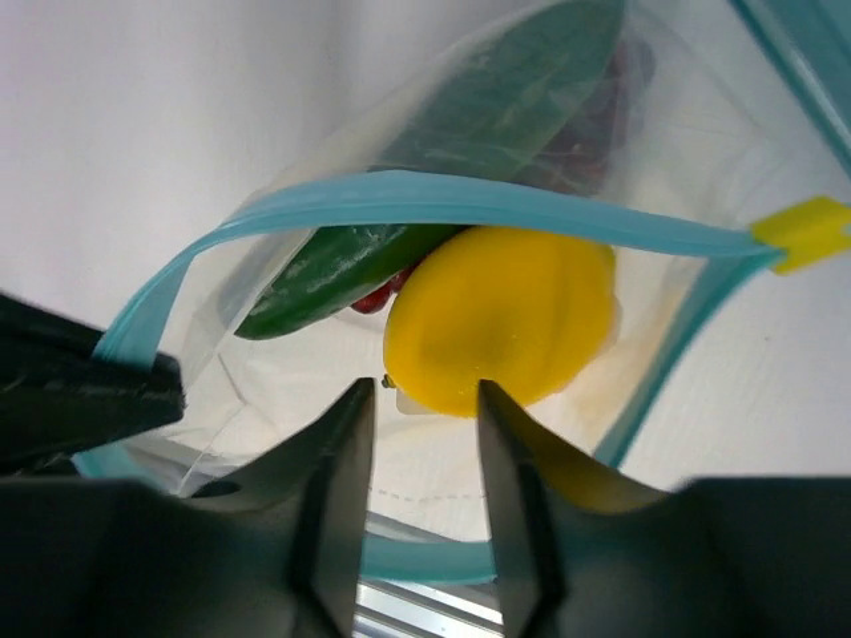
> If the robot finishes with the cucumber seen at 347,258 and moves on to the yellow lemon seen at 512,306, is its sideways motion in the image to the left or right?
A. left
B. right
B. right
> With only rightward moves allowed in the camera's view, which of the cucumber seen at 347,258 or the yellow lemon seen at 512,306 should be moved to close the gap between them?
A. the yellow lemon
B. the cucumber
B. the cucumber
